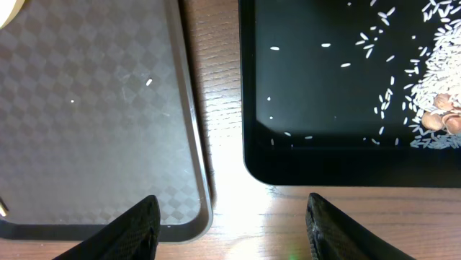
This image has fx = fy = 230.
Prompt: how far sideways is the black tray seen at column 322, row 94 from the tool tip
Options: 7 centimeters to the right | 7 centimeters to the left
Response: 7 centimeters to the right

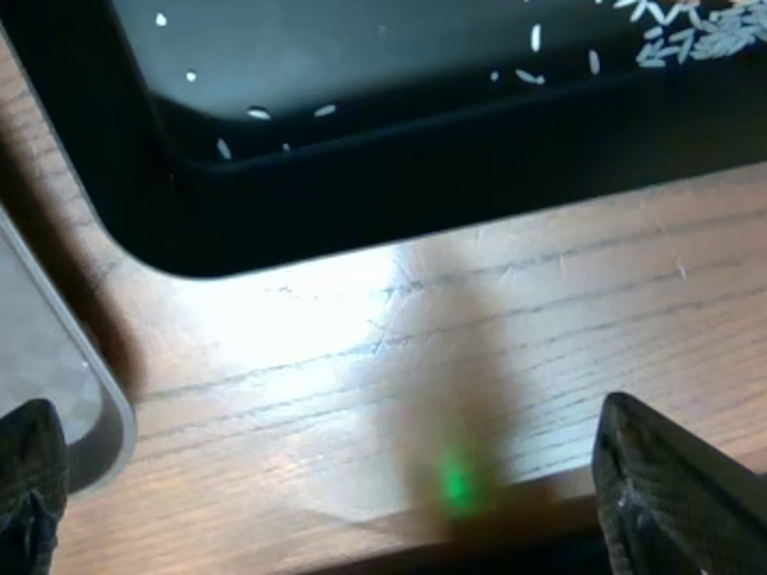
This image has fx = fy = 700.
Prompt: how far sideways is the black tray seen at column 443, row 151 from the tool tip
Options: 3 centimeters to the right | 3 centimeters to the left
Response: 3 centimeters to the right

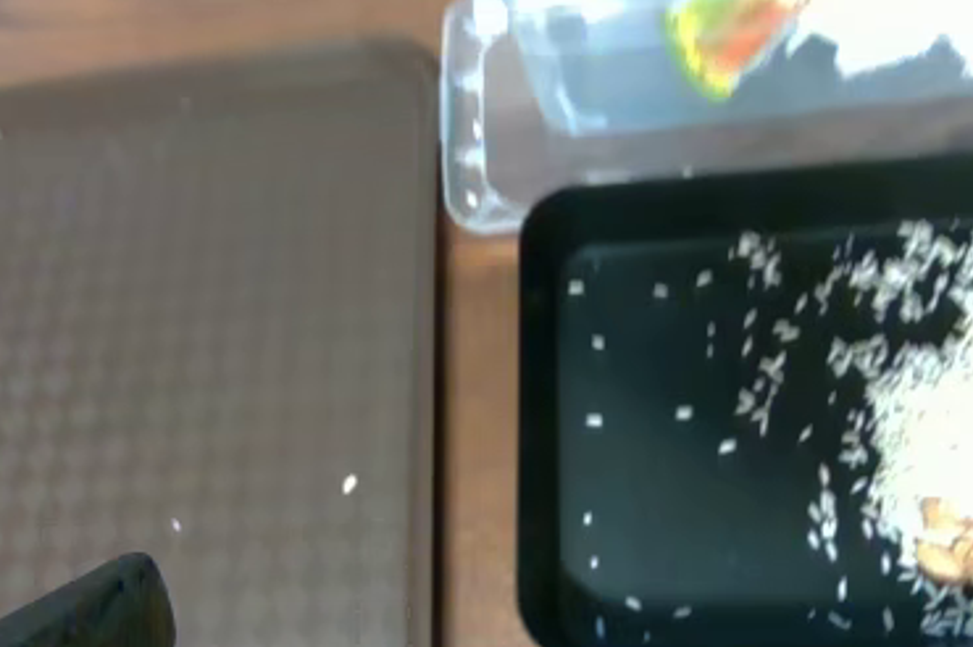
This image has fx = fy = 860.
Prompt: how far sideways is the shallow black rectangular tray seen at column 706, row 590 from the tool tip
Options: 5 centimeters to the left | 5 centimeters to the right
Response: 5 centimeters to the right

